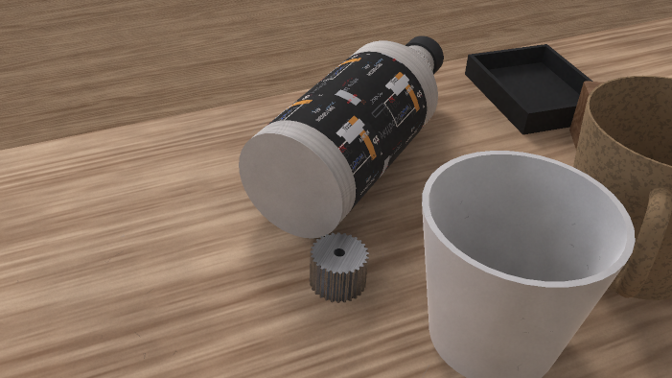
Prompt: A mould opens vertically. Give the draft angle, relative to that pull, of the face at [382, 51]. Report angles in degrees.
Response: 86

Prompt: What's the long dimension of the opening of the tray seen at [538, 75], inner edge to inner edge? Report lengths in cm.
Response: 8

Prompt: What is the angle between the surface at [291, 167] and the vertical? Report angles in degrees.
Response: 0

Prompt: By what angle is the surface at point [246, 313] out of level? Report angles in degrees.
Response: 0

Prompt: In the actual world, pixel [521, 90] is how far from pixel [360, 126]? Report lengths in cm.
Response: 20

